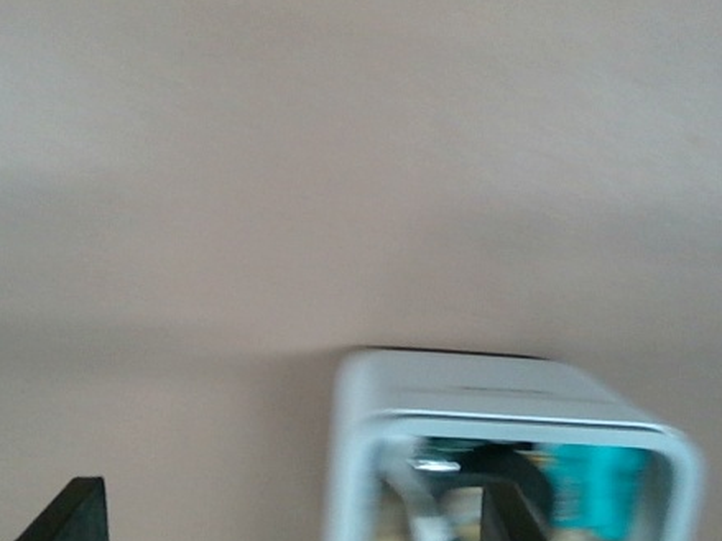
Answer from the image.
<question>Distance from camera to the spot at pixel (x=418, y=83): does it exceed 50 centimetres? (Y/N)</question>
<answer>N.</answer>
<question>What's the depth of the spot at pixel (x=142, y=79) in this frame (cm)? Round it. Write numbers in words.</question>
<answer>Thirty-four centimetres.</answer>
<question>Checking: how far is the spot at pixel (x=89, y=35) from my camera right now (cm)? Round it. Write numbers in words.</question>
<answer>Thirty-three centimetres.</answer>
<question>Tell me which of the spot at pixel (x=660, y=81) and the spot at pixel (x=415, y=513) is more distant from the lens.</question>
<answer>The spot at pixel (x=660, y=81).</answer>
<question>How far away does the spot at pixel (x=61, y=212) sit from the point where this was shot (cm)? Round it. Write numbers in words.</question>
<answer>Thirty-five centimetres.</answer>
